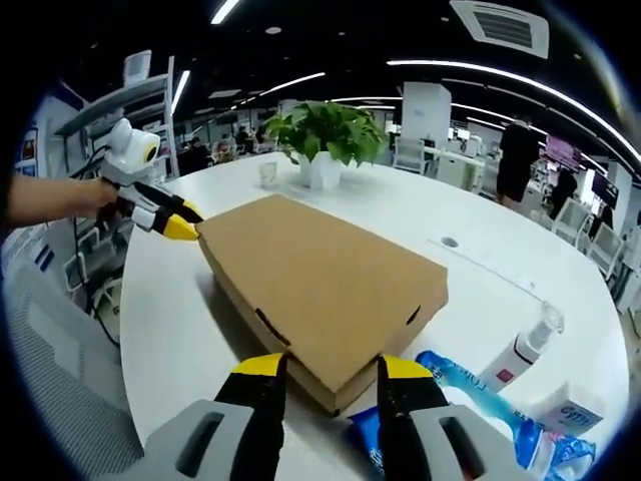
Guess how far pixel (284, 128) is from the lens. Measure in centimetres.

54.8

Guess how far pixel (304, 194) is from the lens. Measure in centimetres.

62.5

Guess how far pixel (424, 87) is from the lens. Measure in centimetres.

379.2

